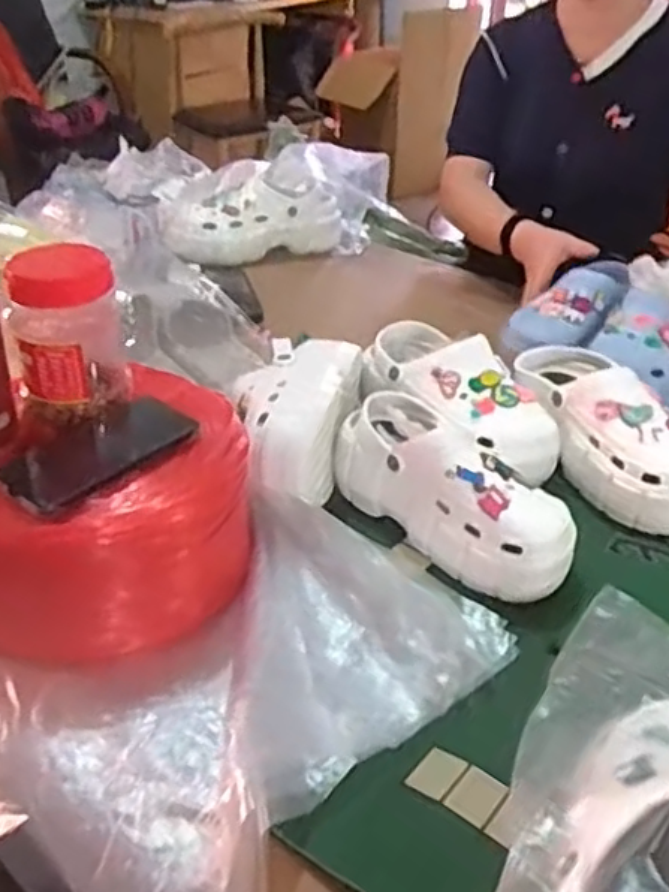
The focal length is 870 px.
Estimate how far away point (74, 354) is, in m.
0.683
